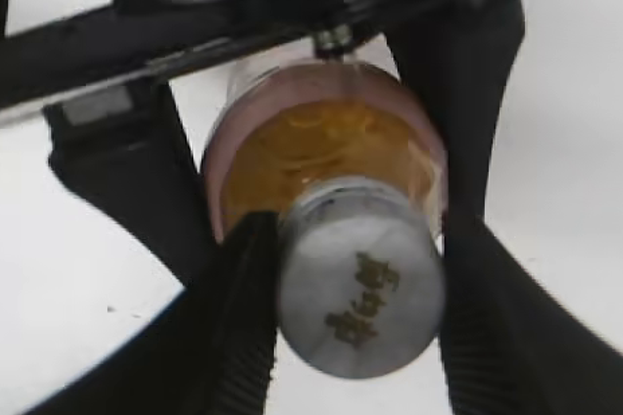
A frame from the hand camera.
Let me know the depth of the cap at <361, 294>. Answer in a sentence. I'd say 0.102 m.
